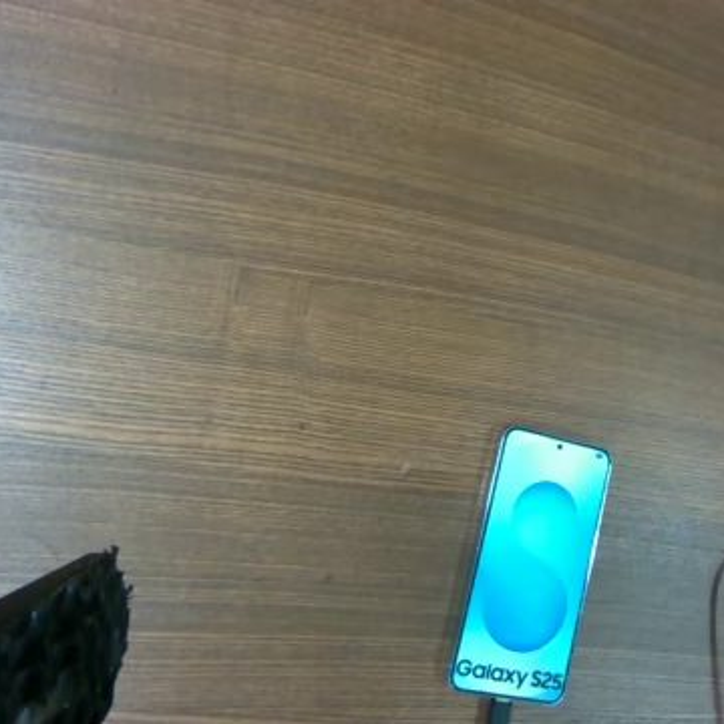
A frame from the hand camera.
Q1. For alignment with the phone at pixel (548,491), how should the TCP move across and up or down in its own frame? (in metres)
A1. Right: 0.06 metres / down: 0.16 metres

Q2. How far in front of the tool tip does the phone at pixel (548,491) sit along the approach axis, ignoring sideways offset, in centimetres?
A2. 23 centimetres

